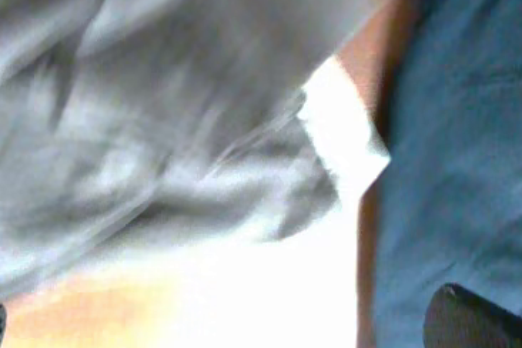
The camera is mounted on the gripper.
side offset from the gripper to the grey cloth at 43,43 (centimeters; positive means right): -9.2
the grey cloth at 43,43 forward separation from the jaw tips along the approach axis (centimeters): 17.5
